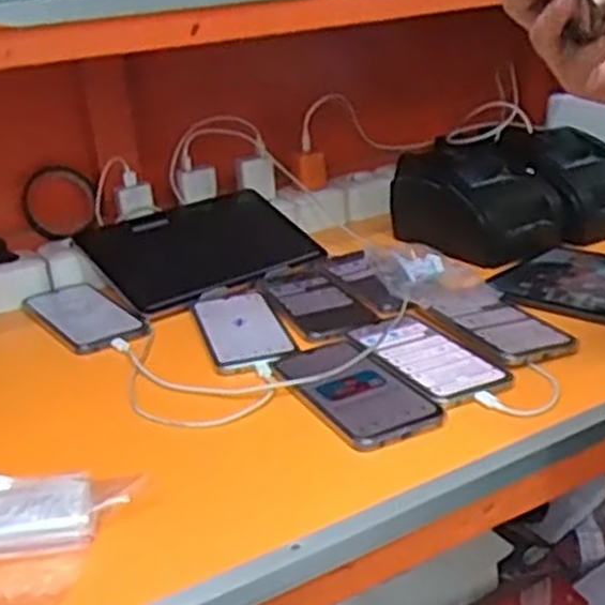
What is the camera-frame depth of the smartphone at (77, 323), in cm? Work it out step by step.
Opposite edges: (23, 304), (147, 331)
Actual span across the line of sight: about 13.4 cm
Span in pixels = sqrt((147 - 23)^2 + (331 - 304)^2) = 127 px
Focal length: about 850 px
Distance from the camera = focal length * actual span / span in pixels = 850 * 13.4 / 127 = 89.7 cm
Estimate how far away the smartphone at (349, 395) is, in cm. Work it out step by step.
Opposite edges: (274, 369), (442, 419)
Actual span across the line of sight: about 14.5 cm
Span in pixels = sqrt((442 - 274)^2 + (419 - 369)^2) = 175 px
Distance from the camera = focal length * actual span / span in pixels = 850 * 14.5 / 175 = 70.4 cm
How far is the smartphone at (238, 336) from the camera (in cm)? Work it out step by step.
Opposite edges: (229, 295), (262, 367)
Actual span across the line of sight: about 8.0 cm
Span in pixels = sqrt((262 - 229)^2 + (367 - 295)^2) = 79 px
Distance from the camera = focal length * actual span / span in pixels = 850 * 8.0 / 79 = 86.1 cm
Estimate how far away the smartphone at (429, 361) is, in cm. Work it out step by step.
Opposite edges: (348, 336), (510, 380)
Actual span across the line of sight: about 14.8 cm
Span in pixels = sqrt((510 - 348)^2 + (380 - 336)^2) = 168 px
Distance from the camera = focal length * actual span / span in pixels = 850 * 14.8 / 168 = 74.9 cm
